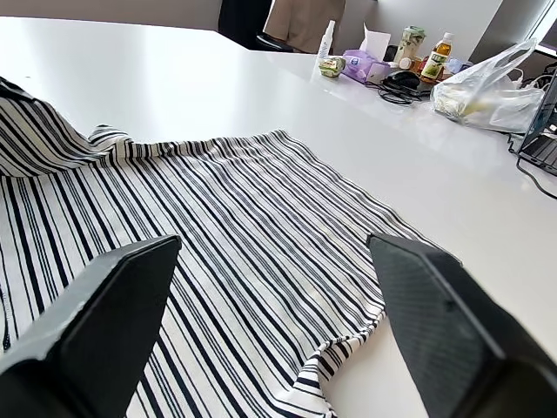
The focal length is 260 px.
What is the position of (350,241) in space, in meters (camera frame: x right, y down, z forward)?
(0.079, 0.019, 0.288)

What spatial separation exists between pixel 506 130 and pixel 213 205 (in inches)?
32.67

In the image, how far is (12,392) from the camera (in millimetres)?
45

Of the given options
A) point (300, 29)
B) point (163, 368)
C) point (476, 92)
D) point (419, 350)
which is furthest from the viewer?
point (300, 29)

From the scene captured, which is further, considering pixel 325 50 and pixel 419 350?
pixel 325 50

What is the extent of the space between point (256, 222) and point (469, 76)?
31.32 inches

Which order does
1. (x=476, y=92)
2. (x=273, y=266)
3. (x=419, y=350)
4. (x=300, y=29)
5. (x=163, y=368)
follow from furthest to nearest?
1. (x=300, y=29)
2. (x=476, y=92)
3. (x=273, y=266)
4. (x=163, y=368)
5. (x=419, y=350)

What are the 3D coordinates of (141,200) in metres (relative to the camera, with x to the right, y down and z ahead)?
(-0.133, -0.023, 0.259)

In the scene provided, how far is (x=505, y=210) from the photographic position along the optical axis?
410 mm

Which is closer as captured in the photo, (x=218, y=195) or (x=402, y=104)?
(x=218, y=195)

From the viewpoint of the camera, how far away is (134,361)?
0.235 ft

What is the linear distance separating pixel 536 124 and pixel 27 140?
0.93m

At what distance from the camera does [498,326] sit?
0.05 m

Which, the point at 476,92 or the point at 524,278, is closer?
the point at 524,278

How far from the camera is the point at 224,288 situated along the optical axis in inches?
8.27

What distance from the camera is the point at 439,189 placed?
0.42m

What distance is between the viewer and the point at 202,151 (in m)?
0.34

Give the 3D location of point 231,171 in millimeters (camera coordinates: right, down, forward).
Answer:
(-59, -67, 333)

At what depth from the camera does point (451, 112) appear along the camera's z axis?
73.2 cm

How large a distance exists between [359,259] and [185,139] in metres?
0.28

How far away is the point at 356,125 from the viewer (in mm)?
535

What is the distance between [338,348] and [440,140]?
1.835 feet

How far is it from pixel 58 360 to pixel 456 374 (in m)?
0.08
